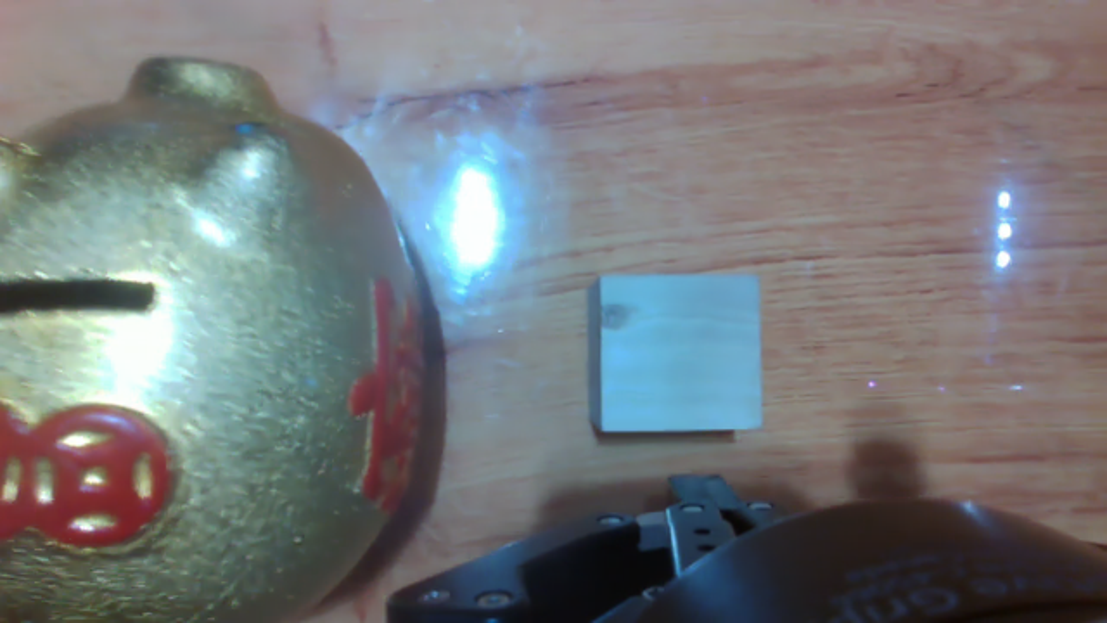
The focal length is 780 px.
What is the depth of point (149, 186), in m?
0.172
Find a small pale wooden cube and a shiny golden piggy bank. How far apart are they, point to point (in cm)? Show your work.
Small pale wooden cube: pixel (680, 352), depth ≈ 24.1 cm
Shiny golden piggy bank: pixel (191, 346), depth ≈ 16.6 cm
Offset in the image plane ≈ 11.5 cm
Depth offset = 24.1 - 16.6 = 7.5 cm
Distance = √(offset in the image plane² + depth offset²) = √(11.5² + 7.5²) = 13.7 cm
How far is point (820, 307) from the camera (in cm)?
29.5
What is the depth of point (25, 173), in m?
0.170
